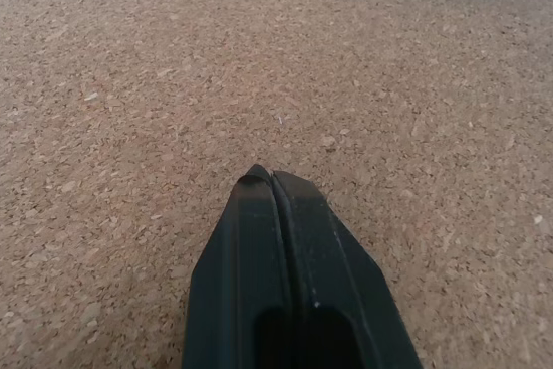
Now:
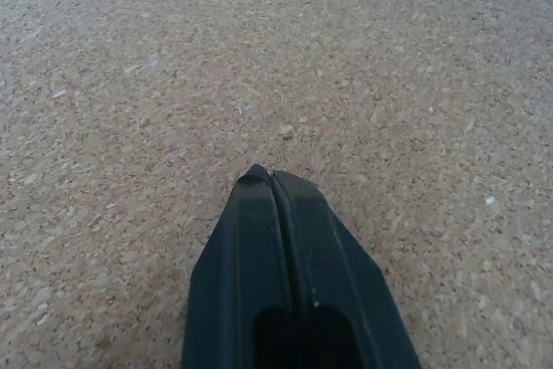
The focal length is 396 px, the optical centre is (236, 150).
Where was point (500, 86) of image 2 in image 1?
[536, 103]
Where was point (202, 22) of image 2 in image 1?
[232, 27]
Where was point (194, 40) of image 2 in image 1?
[226, 45]
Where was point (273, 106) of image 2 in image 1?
[313, 116]
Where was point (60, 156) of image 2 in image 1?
[98, 163]
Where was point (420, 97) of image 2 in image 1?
[458, 111]
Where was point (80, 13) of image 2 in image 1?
[106, 13]
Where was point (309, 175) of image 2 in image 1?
[356, 189]
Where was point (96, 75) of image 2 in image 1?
[128, 79]
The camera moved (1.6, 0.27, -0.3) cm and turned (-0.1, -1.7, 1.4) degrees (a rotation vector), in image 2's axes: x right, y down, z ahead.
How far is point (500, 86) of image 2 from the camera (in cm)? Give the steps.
Match in image 1: (536, 103)
Lens distortion: too large to triangulate
Depth ≈ 13.2 cm
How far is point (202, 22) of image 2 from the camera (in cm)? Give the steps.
Match in image 1: (232, 27)
Lens distortion: small
Corrected for the turn = (232, 27) rotated by (0.1, 1.7, -1.4) degrees = (241, 26)
Disparity in x = 241 − 202 = 39 px
Pixels from centre = 241 − 236 = 5 px
Depth = (focal length × move right − pixels from centre × move ahead) / disparity = (396 × 1.6 − 5 × (-0.3)) / 39 = (633.6 − (-1.5)) / 39 = 635.1 / 39 = 16.3 cm
